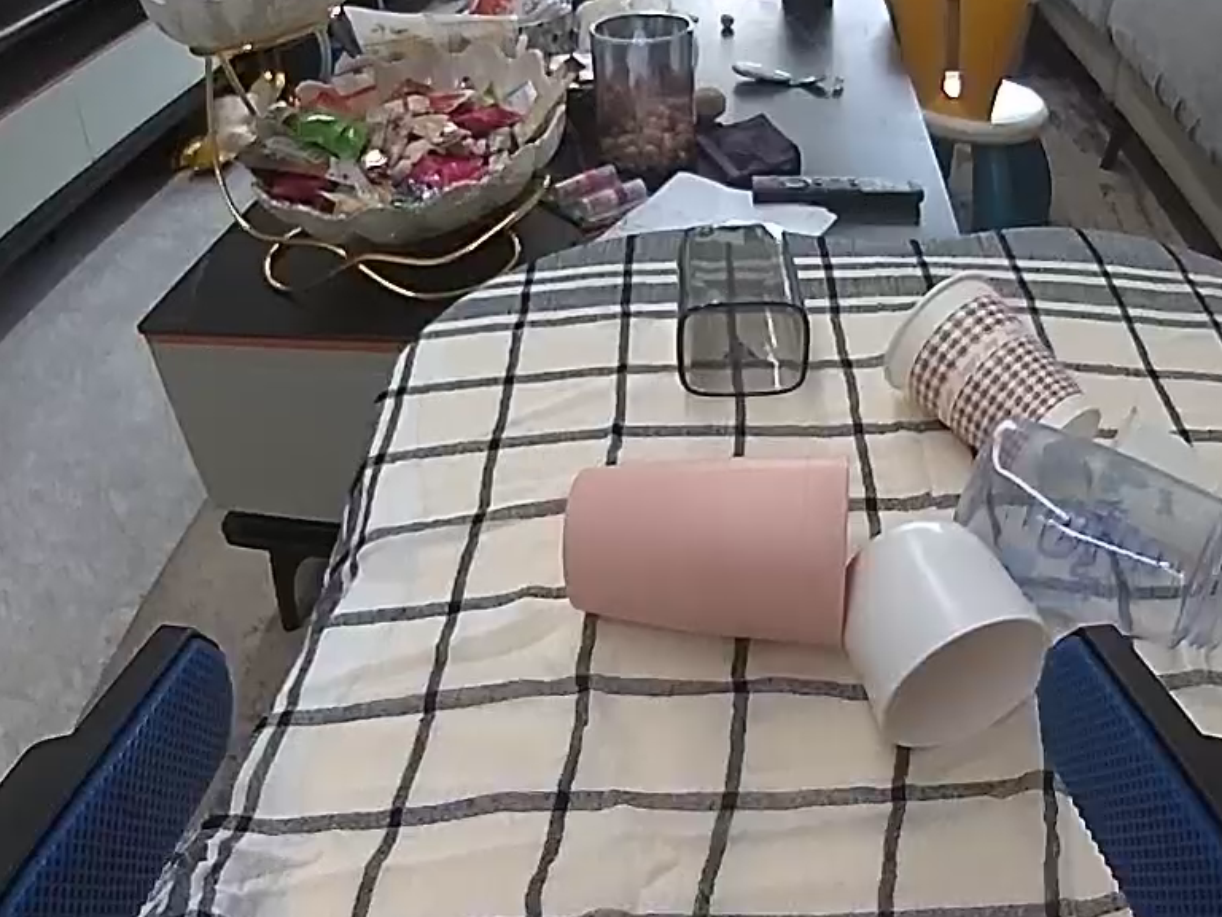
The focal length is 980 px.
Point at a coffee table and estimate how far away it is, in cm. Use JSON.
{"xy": [807, 137], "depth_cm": 100.0}
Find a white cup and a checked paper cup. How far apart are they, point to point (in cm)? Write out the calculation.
White cup: pixel (945, 655), depth: about 30.0 cm
Checked paper cup: pixel (982, 363), depth: about 43.1 cm
Offset across the image: about 11.1 cm
Depth offset = 43.1 - 30.0 = 13.1 cm
Total distance = sqrt(offset across the image^2 + depth offset^2) = sqrt(11.1^2 + 13.1^2) = 17.2 cm
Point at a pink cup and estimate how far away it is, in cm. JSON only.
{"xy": [707, 551], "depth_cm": 34.8}
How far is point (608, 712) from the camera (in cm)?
35.3
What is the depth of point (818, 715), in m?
0.347
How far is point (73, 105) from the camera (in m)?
1.669
